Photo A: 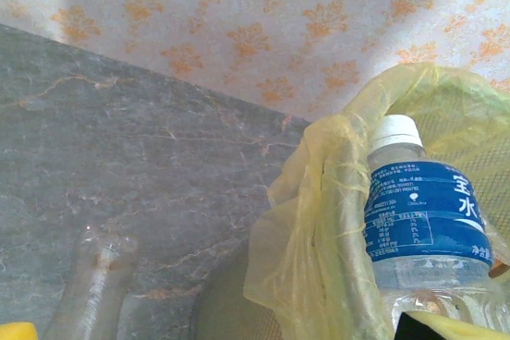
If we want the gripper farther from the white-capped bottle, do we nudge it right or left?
left

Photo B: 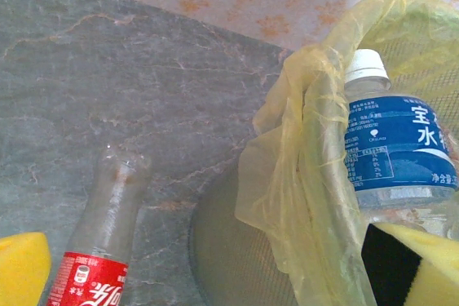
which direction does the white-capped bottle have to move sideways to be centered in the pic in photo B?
left

